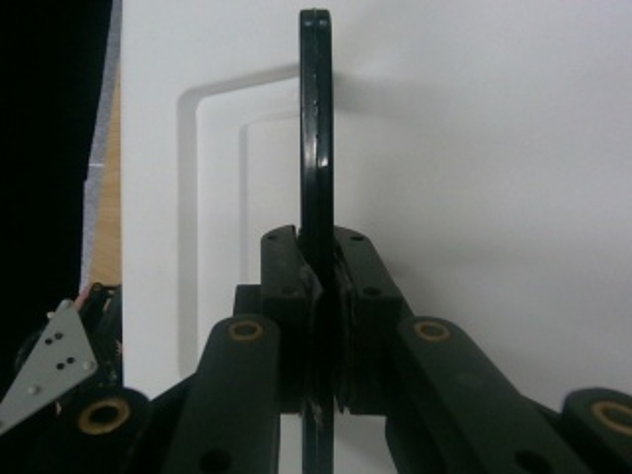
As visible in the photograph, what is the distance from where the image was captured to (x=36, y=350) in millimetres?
267

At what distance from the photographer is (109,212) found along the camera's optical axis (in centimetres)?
44.3

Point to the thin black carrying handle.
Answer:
(313, 127)

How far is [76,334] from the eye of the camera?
0.28 metres

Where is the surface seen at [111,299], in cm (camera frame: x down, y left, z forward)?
(5.3, 17.5, 35.1)

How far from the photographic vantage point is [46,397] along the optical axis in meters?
0.25

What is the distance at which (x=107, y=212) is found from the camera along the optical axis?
44.5cm

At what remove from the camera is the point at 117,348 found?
336 millimetres

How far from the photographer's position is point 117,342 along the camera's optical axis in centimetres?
33.8

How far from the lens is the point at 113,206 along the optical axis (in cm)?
44.0

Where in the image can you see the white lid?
[498,178]
